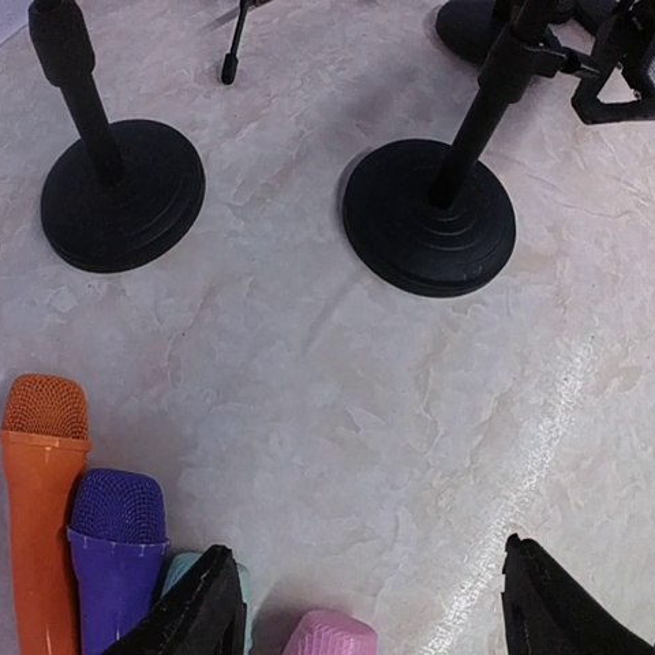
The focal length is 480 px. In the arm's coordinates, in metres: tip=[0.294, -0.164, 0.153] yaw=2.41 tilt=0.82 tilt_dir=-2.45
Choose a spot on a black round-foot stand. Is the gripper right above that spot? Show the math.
Black round-foot stand: at (434, 251)
Going straight down, the gripper lands at: (327, 528)
Gap right in the image ≈ 0.060 m
Gap up in the image ≈ 0.153 m
Image right, in the arm's axes = (cos(yaw), sin(yaw)) = (cos(2.41), sin(2.41)) = (-0.744, 0.668)
Image up, in the arm's axes = (-sin(yaw), cos(yaw)) = (-0.668, -0.744)
Move = gap right × image right + gap up × image up = 0.060 × (-0.744, 0.668) + 0.153 × (-0.668, -0.744) = (-0.147, -0.074) m
New position = tip + move = (0.294, -0.164) + (-0.147, -0.074) = (0.147, -0.238) m
Distance to move = √((-0.147)² + (-0.074)²) = 0.165 m
Lined up (within 0.02 m)? 0.165 ≥ 0.02, so no
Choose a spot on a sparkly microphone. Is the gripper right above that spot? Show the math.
Sparkly microphone: at (118, 539)
Going straight down, the gripper lands at: (327, 528)
Gap right in the image ≈ -0.093 m
Gap up in the image ≈ -0.007 m
Image right, in the arm's axes = (cos(yaw), sin(yaw)) = (cos(2.41), sin(2.41)) = (-0.744, 0.668)
Image up, in the arm's axes = (-sin(yaw), cos(yaw)) = (-0.668, -0.744)
Move = gap right × image right + gap up × image up = -0.093 × (-0.744, 0.668) + (-0.007) × (-0.668, -0.744) = (0.074, -0.057) m
New position = tip + move = (0.294, -0.164) + (0.074, -0.057) = (0.368, -0.221) m
Distance to move = √(0.074² + (-0.057)²) = 0.093 m
Lined up (within 0.02 m)? 0.093 ≥ 0.02, so no
